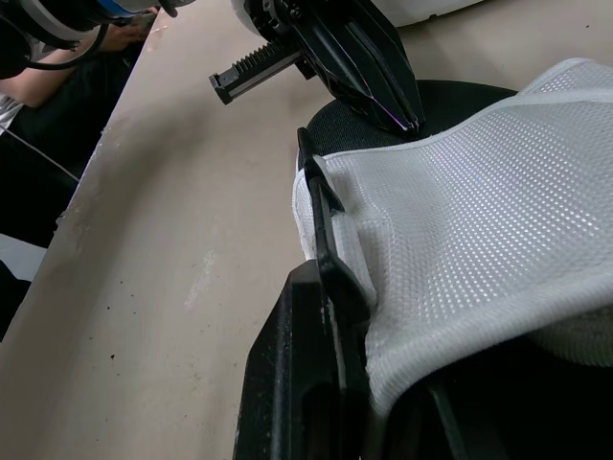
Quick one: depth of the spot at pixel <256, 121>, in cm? 22.7 cm
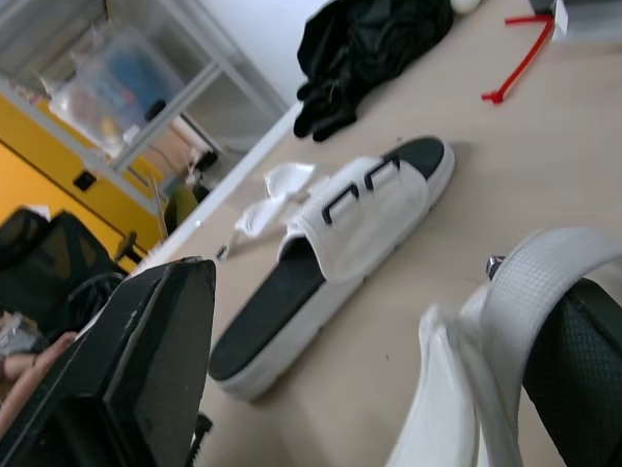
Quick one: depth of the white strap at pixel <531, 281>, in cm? 7.4 cm
